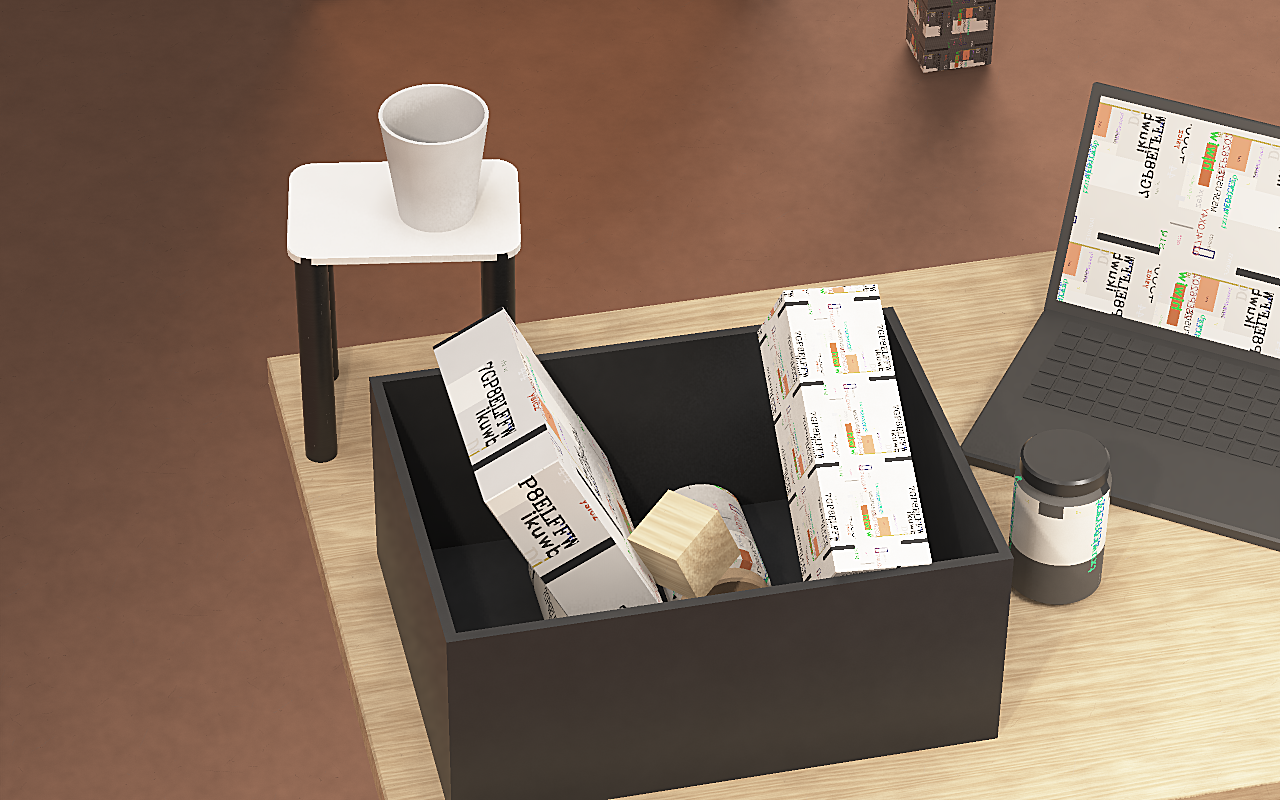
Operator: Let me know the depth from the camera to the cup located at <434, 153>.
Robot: roughly 2.82 m
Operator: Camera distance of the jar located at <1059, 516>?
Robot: roughly 2.79 m
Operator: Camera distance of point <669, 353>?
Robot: roughly 2.82 m
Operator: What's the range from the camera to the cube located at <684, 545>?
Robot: roughly 2.65 m
